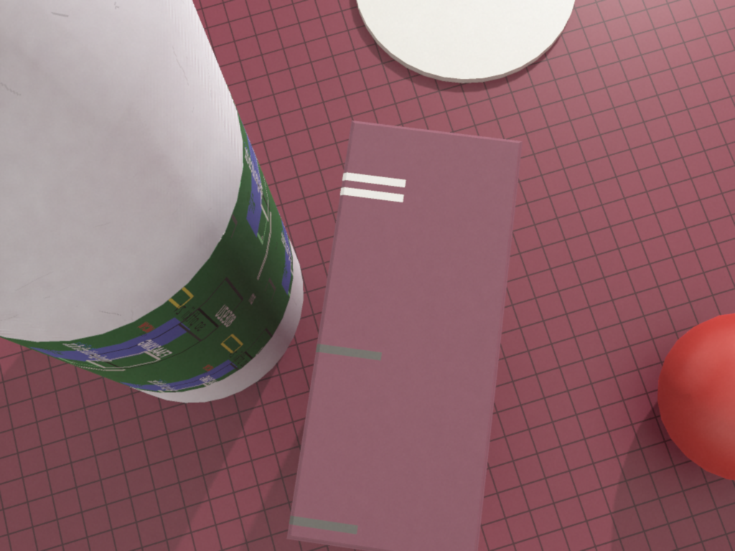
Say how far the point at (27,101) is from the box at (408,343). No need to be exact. 4in
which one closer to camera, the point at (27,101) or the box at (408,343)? the point at (27,101)
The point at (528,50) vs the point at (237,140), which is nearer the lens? the point at (237,140)
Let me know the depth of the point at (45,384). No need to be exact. 14in
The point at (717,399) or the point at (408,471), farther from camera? the point at (717,399)
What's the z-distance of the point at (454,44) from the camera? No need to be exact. 15in
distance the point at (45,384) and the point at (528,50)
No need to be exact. 10in
